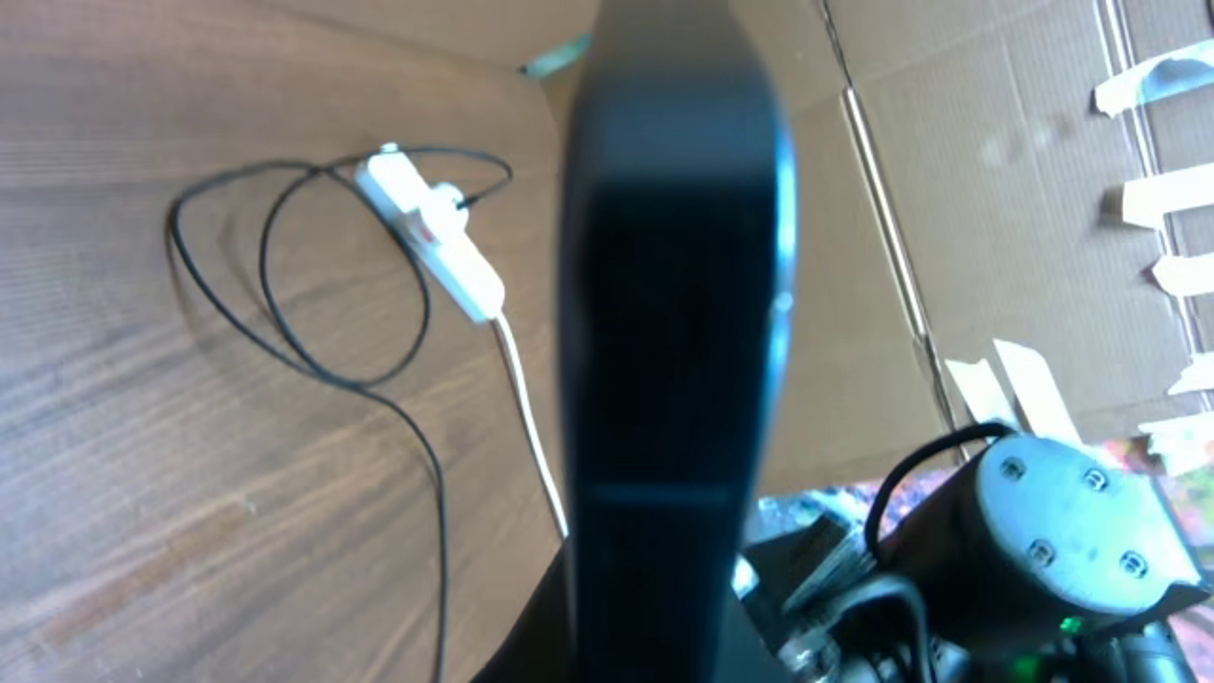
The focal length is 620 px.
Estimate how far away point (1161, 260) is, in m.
0.82
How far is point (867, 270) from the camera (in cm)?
94.7
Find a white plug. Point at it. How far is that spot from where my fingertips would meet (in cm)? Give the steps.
Where the fingertips would meet: pixel (603, 560), depth ~ 9.5 cm
White plug: pixel (420, 207), depth ~ 59.3 cm
Forward = object depth - fingertip depth = 59.3 - 9.5 = 49.8 cm
Right of the fingertips ~ -18.1 cm
Down from the fingertips ~ -16.4 cm
Distance = sqrt(forward**2 + right**2 + down**2) = sqrt(49.8**2 + (-18.1)**2 + (-16.4)**2) = 55.5 cm
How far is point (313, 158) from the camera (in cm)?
55.2
